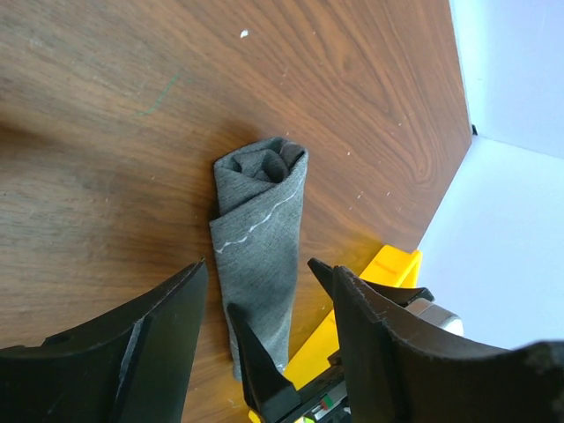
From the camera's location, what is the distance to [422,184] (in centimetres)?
63.1

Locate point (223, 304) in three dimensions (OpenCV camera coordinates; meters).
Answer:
(-0.058, 0.082, 0.312)

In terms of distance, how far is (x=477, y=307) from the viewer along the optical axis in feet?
2.517

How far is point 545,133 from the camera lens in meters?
0.656

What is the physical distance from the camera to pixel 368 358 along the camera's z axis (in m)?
0.087

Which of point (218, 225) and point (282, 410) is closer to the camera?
point (282, 410)

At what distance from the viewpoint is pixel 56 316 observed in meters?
0.195

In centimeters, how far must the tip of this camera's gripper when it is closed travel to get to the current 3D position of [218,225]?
10.2

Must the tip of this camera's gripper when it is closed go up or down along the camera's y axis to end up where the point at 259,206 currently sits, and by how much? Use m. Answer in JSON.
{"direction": "up", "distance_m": 0.030}

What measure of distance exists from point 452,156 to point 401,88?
14.45 inches

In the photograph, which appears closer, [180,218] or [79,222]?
[79,222]

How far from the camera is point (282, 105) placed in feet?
0.862

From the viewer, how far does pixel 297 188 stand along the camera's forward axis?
24.0 cm

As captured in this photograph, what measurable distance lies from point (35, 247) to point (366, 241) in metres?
0.433

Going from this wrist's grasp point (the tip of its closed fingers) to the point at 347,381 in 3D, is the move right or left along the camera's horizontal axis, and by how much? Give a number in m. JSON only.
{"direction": "right", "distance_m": 0.028}

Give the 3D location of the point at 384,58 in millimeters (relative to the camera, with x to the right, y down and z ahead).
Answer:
(98, -158, 346)

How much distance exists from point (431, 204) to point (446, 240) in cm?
14.6

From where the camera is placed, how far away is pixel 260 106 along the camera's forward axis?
0.246 metres

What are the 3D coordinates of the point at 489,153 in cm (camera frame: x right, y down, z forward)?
(48.1, -14.4, 81.1)

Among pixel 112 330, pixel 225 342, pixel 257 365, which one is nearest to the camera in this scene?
pixel 112 330

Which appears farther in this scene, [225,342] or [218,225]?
[225,342]

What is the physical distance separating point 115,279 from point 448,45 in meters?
0.486

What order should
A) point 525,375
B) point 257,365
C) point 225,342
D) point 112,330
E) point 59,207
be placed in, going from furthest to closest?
point 225,342
point 257,365
point 59,207
point 112,330
point 525,375

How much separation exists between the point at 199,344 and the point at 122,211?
0.164 meters

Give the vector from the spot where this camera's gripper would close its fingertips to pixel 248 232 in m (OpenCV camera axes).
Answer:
(-0.020, -0.012, 0.095)

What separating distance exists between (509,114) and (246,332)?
2.150 feet

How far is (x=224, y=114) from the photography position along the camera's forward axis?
0.739ft
